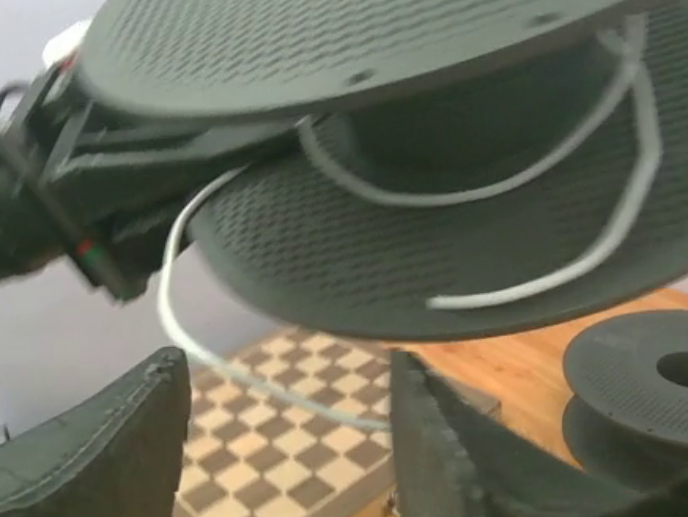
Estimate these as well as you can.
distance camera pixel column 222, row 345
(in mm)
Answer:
Looks like 778 mm.
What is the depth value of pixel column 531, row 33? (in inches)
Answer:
Around 4.1 in.
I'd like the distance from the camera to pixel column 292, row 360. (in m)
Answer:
Looks like 0.713 m.
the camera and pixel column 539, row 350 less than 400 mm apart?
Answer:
No.
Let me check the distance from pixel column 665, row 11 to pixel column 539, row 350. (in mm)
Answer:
Looks like 558 mm.
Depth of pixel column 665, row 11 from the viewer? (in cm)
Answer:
About 19.9 cm.
